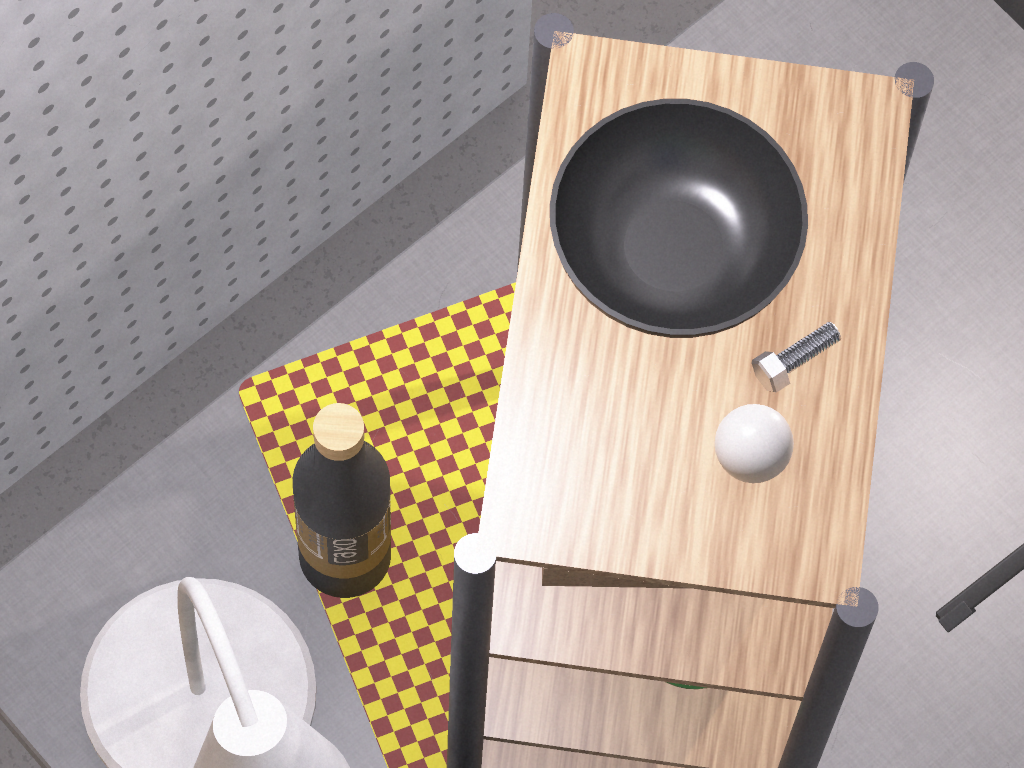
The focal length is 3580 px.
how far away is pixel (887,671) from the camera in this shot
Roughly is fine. 2.3 meters.
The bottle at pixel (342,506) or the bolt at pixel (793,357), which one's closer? The bolt.
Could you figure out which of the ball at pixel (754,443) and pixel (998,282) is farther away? Pixel (998,282).
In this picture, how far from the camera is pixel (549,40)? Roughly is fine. 1.9 meters.
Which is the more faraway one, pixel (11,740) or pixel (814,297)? Pixel (11,740).
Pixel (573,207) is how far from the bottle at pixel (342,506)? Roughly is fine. 0.4 meters.
